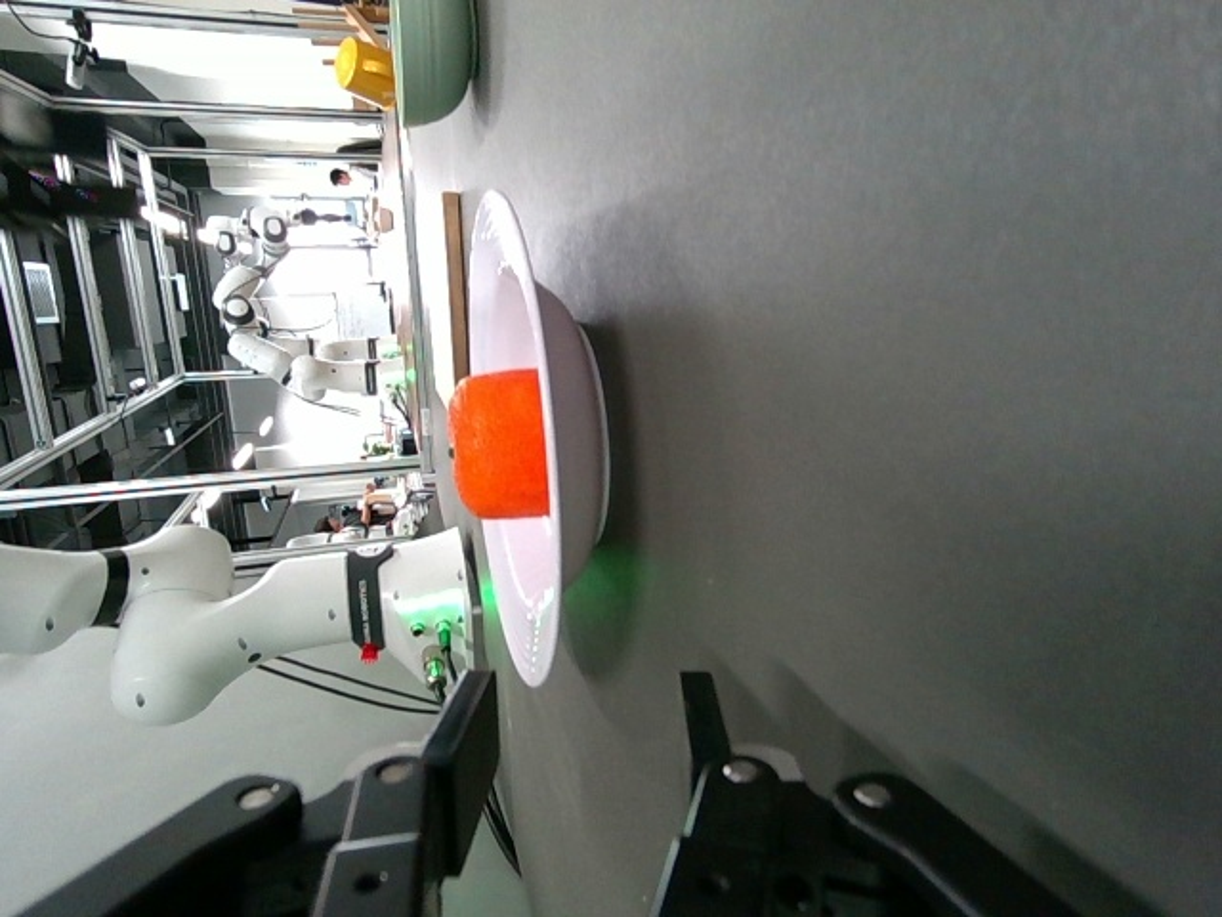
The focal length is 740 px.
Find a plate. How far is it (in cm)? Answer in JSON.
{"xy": [556, 575], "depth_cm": 24.5}
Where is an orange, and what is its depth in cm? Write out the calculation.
Pixel: (501, 446)
Edges: (490, 374), (507, 518)
Size in pixels = sqrt((507 - 490)**2 + (518 - 374)**2) = 145 px
True size ~ 6.1 cm
Distance = focal length * true size / size in pixels = 740 * 6.1 / 145 = 31.1 cm
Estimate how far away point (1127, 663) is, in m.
0.093
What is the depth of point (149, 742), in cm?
89.5
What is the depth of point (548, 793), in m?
0.502
